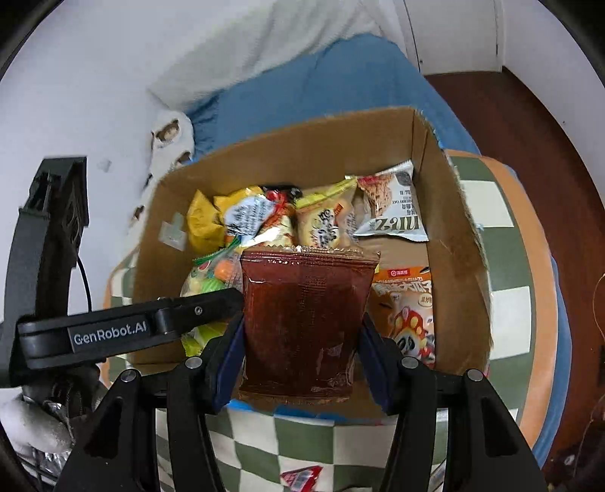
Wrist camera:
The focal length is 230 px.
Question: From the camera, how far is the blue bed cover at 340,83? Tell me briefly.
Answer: I'd say 79.7 centimetres.

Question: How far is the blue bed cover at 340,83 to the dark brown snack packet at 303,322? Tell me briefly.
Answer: Close to 104.8 centimetres.

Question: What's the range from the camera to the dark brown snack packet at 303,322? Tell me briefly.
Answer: Depth: 10.5 centimetres.

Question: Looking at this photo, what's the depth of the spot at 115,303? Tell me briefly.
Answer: About 41.5 centimetres.

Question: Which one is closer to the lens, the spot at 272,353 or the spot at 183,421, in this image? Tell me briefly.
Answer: The spot at 183,421, it seems.

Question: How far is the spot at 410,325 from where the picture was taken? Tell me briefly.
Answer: It's roughly 19.6 centimetres from the lens.

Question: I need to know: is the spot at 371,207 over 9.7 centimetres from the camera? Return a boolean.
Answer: True

